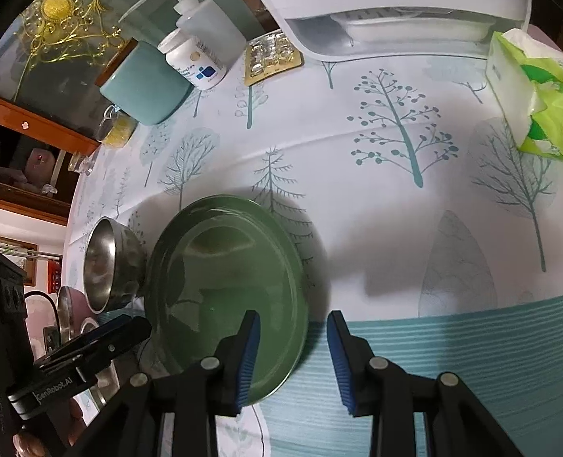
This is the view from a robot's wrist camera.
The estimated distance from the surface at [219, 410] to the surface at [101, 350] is 118 mm.
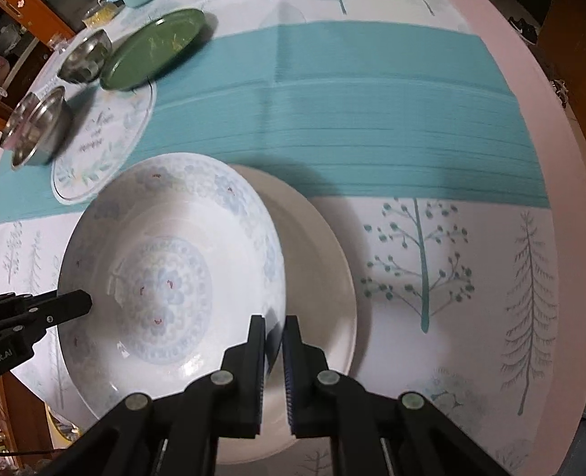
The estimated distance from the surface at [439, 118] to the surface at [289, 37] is 182 mm.
